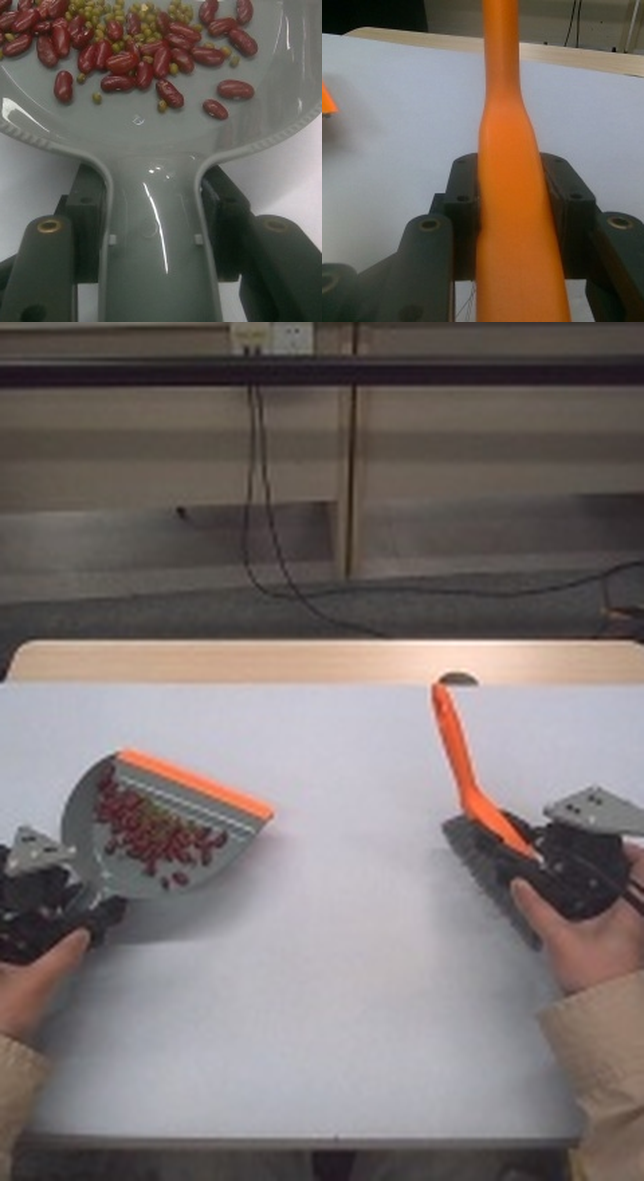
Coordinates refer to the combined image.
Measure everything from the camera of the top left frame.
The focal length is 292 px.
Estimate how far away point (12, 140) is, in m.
0.151
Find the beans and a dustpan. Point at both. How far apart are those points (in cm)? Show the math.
Beans: at (129, 61), depth ≈ 12.4 cm
Dustpan: at (136, 137), depth ≈ 11.3 cm
Offset across the image ≈ 3.4 cm
Depth offset = 12.4 - 11.3 = 1.1 cm
Distance = sqrt(offset across the image^2 + depth offset^2) = sqrt(3.4^2 + 1.1^2) = 3.6 cm
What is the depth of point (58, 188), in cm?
13.8
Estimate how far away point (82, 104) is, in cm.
12.0
